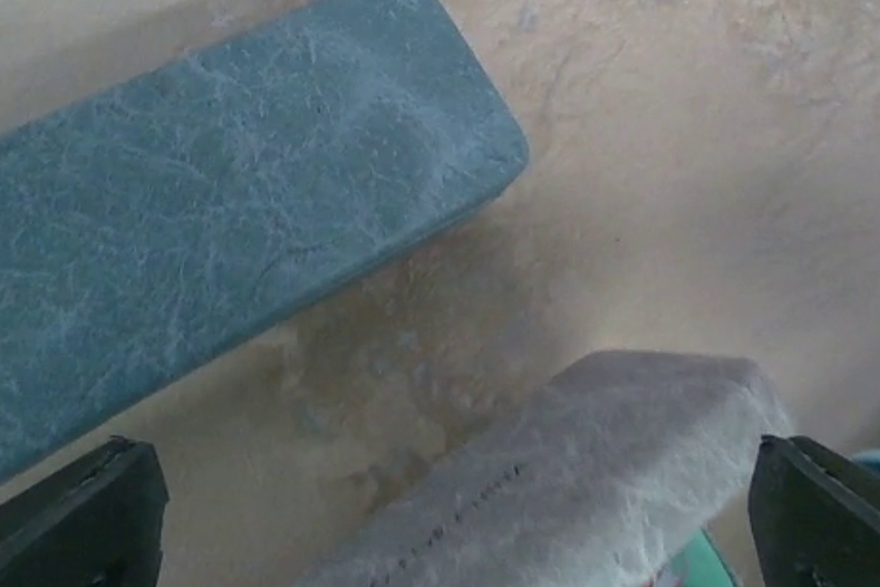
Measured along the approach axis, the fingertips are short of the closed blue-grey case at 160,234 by 7.5 cm.
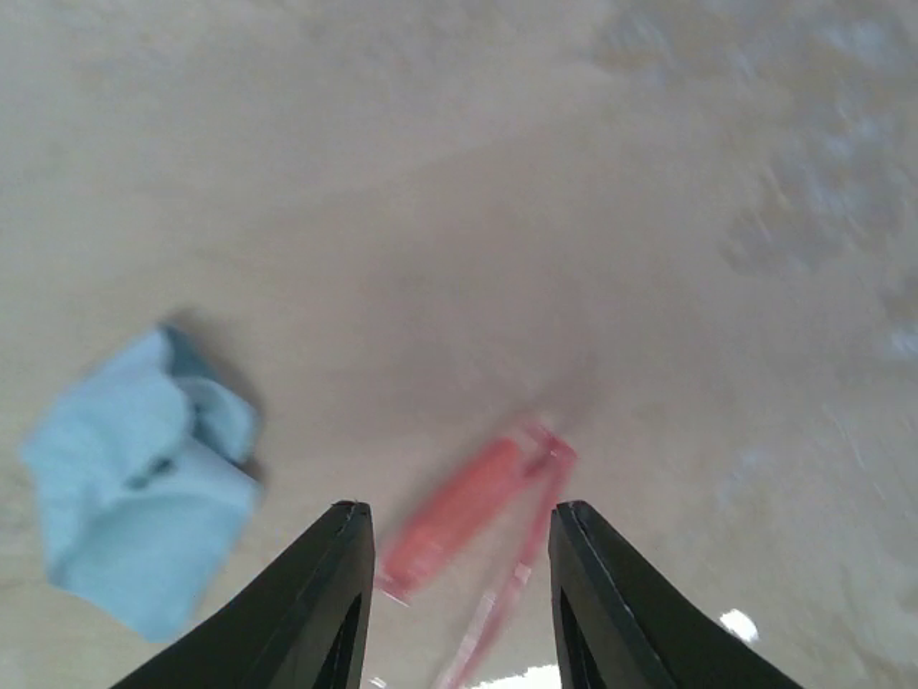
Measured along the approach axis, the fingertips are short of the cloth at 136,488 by 6.7 cm.
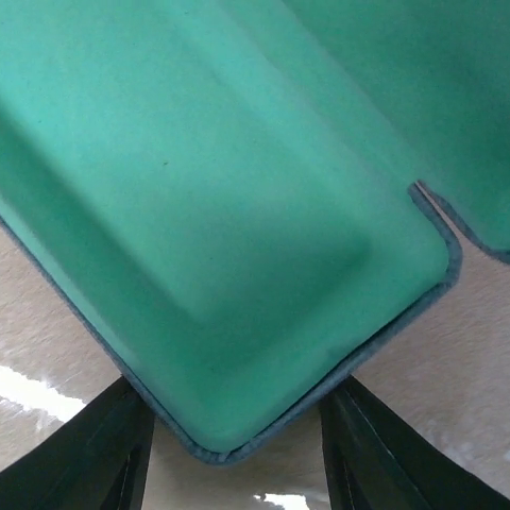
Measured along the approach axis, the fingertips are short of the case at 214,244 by 1.4 cm.
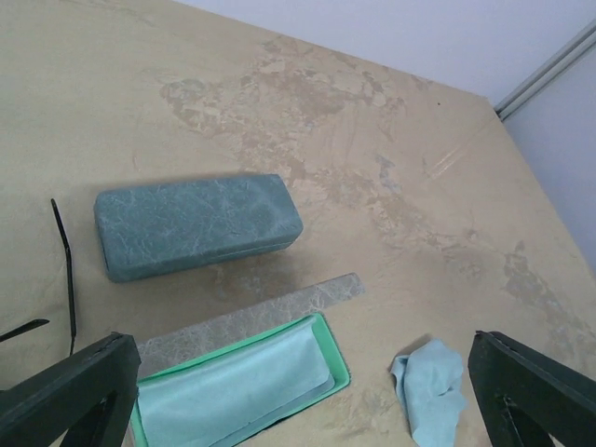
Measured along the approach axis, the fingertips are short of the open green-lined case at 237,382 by 12.1 cm.
